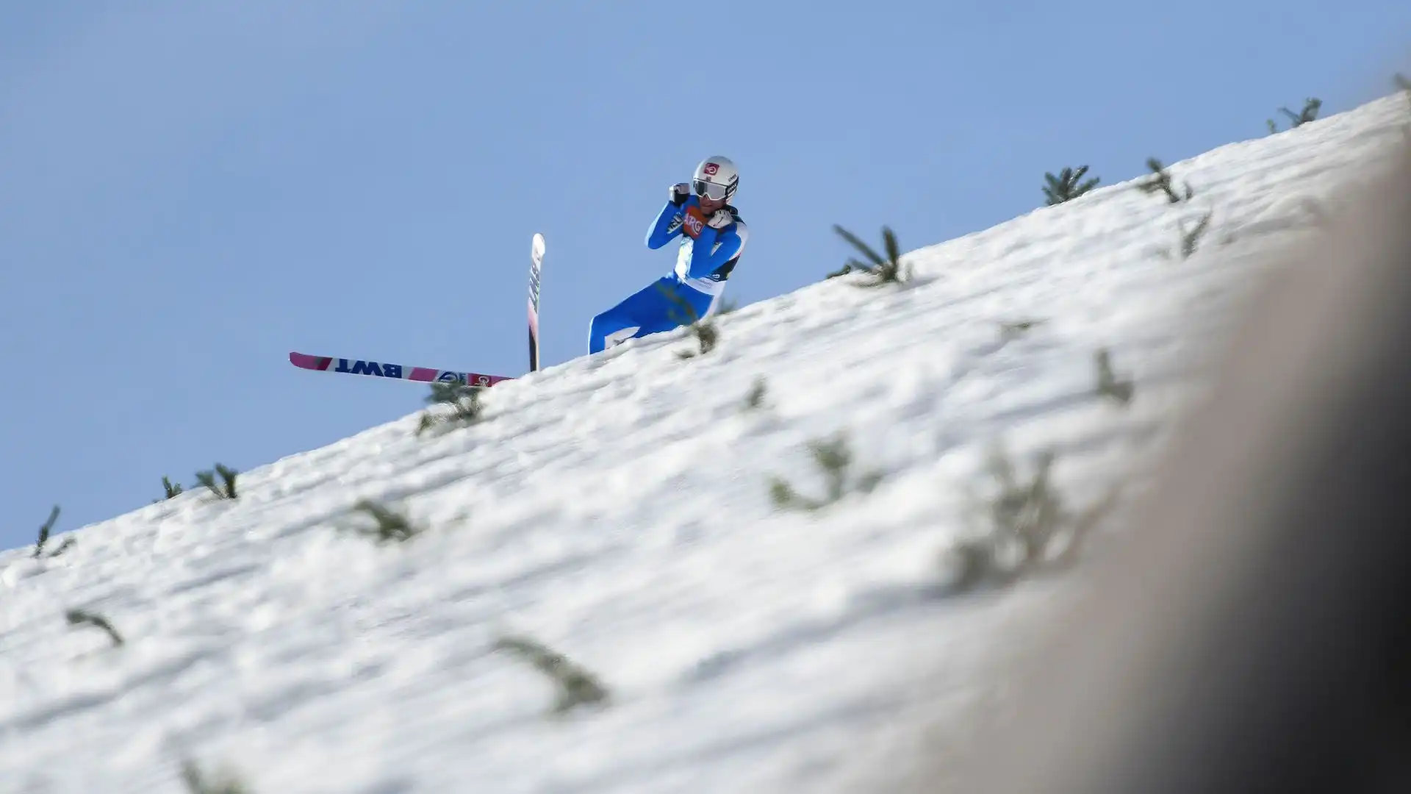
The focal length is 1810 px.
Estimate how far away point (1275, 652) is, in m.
4.376
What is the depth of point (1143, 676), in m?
4.415
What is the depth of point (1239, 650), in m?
4.391
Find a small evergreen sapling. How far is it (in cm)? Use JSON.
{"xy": [1022, 526], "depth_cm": 473.5}
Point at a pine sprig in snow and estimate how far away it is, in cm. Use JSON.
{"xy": [558, 673], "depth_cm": 488.1}
